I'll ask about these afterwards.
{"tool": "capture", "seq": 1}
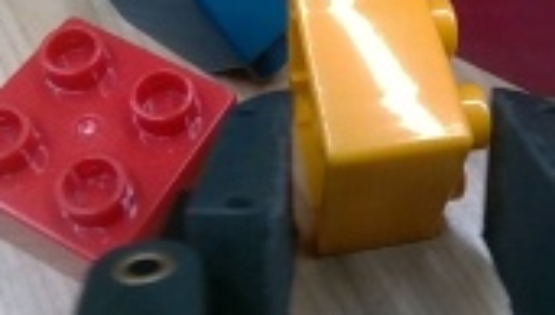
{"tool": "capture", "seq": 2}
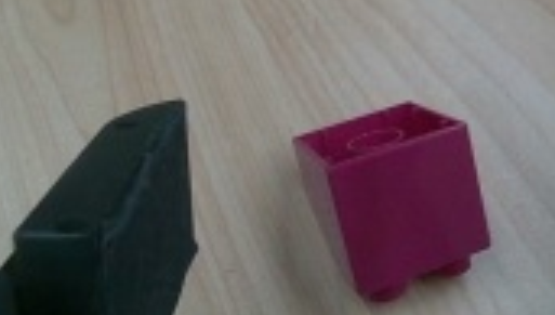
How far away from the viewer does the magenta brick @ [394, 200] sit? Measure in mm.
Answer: The magenta brick @ [394, 200] sits about 142mm away.
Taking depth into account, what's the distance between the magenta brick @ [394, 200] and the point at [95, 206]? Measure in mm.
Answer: I'd say 80mm.
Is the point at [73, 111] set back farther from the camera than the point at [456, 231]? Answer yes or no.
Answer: yes
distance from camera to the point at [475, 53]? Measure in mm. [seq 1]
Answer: The depth is 126mm.
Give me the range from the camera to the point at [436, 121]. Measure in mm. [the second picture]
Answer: About 154mm.
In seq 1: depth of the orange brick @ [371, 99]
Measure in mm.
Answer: About 81mm.
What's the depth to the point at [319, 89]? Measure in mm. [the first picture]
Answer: Depth: 82mm.
